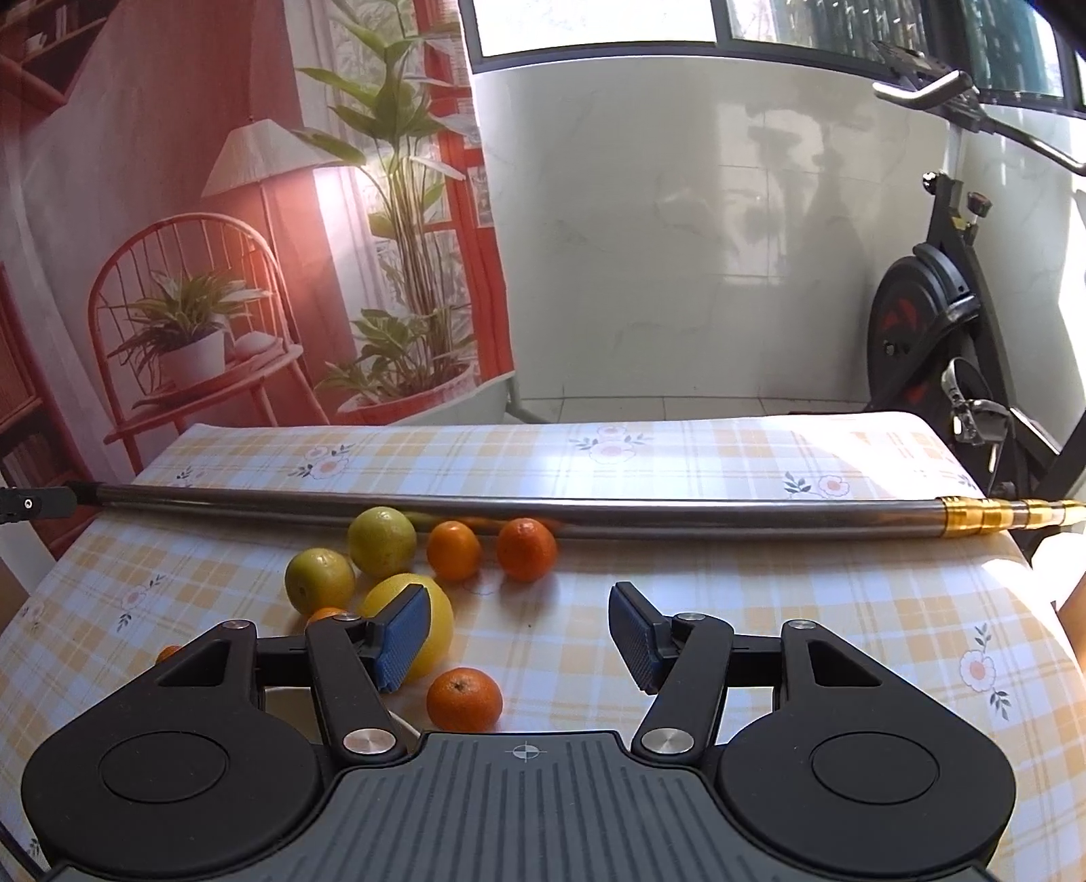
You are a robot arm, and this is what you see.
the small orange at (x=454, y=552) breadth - 36 millimeters
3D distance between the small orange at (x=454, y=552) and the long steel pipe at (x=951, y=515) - 356 millimeters
